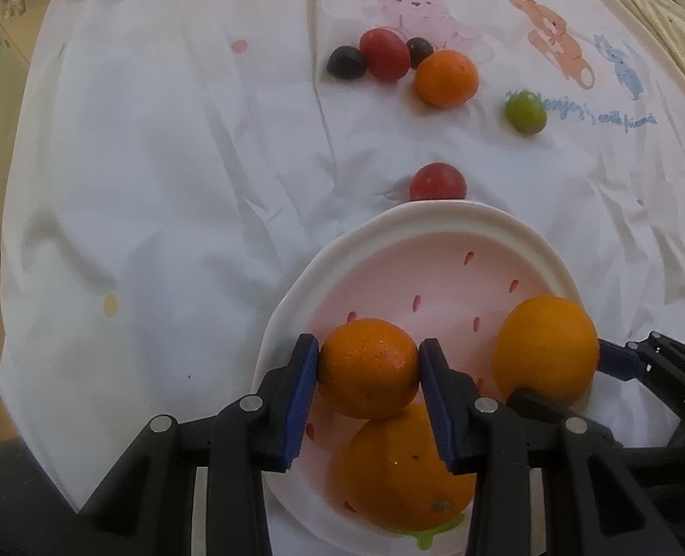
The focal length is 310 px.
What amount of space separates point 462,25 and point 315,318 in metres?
0.267

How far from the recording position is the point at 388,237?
141mm

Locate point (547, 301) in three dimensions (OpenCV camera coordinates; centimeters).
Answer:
(10.0, 1.2, 12.9)

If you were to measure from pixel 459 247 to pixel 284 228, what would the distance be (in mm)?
91

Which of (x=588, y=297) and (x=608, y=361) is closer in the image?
(x=608, y=361)

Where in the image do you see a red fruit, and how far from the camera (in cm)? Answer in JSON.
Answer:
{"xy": [384, 54], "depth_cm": 15.5}

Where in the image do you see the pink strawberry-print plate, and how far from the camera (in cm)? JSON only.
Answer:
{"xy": [416, 230], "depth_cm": 14.4}

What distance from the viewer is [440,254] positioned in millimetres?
156

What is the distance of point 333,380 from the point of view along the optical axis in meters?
0.114

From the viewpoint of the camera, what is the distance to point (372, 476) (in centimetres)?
10.5

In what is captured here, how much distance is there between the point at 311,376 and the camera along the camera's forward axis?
0.105 metres

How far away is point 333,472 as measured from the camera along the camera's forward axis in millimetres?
133

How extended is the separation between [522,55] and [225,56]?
0.249 m

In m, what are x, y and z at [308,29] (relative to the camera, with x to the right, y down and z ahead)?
(-0.027, -0.167, 0.160)

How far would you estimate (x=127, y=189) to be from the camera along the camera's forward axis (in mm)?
122

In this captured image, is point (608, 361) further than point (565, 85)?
No

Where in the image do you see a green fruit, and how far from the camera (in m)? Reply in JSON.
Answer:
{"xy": [524, 113], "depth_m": 0.170}

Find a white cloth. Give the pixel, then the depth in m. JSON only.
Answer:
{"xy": [174, 156], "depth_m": 0.133}

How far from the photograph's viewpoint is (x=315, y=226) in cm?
15.1

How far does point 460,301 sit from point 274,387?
11.5cm

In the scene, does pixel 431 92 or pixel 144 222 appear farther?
pixel 431 92
